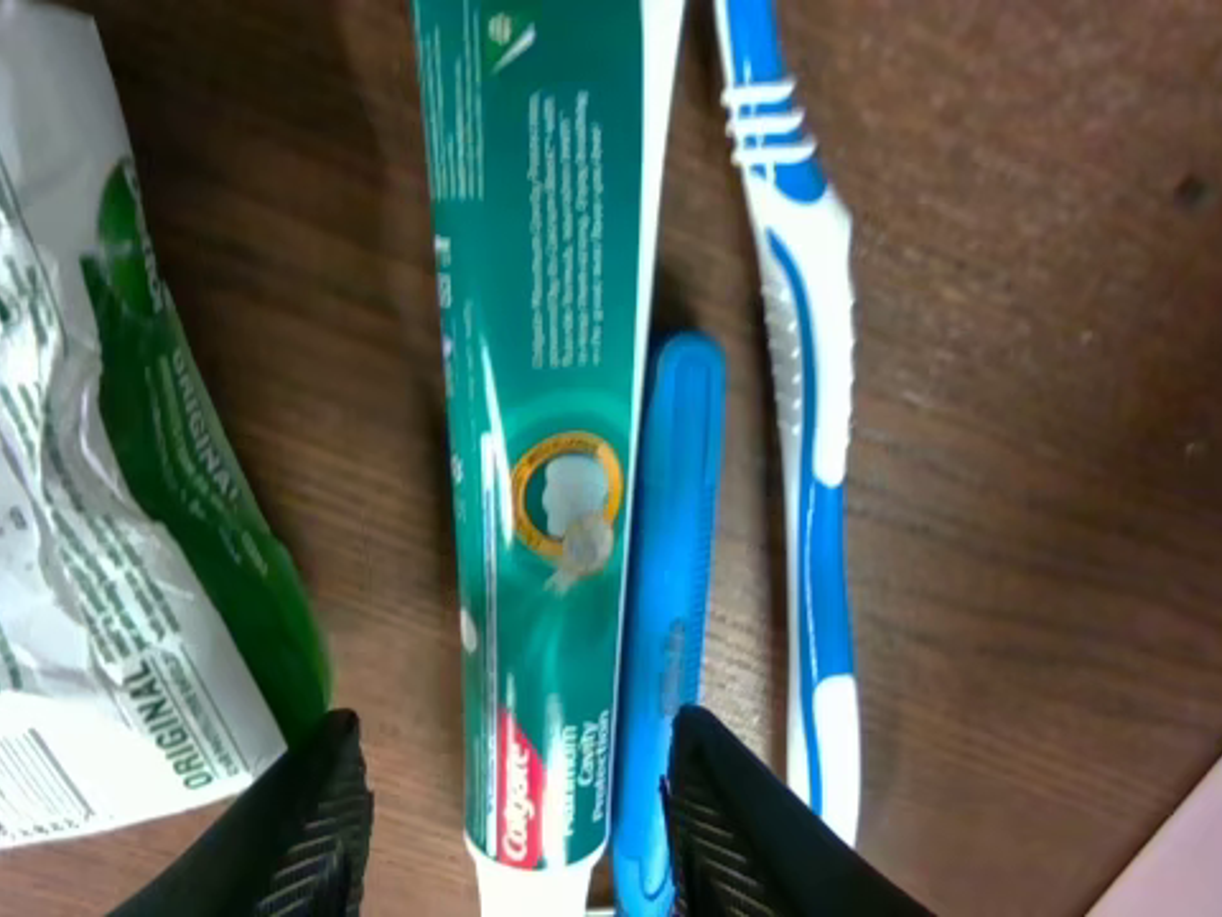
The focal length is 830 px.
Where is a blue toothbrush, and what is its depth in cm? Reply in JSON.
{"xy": [678, 482], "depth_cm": 10.5}
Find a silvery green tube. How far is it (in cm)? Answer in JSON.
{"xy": [548, 72], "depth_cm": 8.7}
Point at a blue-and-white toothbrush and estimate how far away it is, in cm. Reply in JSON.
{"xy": [795, 212], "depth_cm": 9.6}
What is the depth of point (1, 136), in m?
0.072
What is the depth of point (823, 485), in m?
0.110
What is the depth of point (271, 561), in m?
0.099
